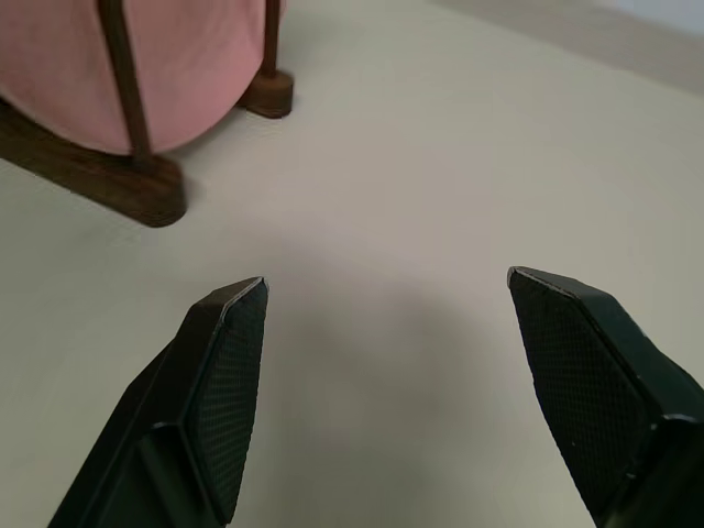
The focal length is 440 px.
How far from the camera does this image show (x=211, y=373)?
66 mm

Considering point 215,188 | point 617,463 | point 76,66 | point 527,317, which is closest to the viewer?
point 617,463

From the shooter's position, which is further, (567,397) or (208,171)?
(208,171)

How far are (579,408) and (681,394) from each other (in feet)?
0.055

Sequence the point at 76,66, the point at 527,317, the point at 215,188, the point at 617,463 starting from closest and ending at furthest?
the point at 617,463
the point at 527,317
the point at 76,66
the point at 215,188

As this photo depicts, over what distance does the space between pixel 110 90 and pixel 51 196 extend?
62 millimetres

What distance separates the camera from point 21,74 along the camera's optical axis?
0.420 ft

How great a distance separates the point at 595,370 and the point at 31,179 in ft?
0.708

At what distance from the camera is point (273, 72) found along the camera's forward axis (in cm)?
22.9

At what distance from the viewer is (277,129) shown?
0.235 m

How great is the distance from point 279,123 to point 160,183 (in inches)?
3.52

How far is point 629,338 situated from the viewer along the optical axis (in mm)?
66

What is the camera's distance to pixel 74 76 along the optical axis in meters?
0.138

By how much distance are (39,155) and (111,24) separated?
0.257 ft

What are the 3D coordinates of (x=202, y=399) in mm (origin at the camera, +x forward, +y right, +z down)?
(63, -21, 20)

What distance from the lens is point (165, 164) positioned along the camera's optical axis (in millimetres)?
177

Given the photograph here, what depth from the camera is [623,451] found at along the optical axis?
0.062 m

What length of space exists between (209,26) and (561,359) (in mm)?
191

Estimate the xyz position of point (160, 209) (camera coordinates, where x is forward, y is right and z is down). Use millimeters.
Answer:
(172, -74, -22)

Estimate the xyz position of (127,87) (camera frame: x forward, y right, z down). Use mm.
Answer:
(143, -73, -59)

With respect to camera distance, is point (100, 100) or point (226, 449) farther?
point (100, 100)

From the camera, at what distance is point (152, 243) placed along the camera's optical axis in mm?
173

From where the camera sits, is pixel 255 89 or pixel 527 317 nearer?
pixel 527 317
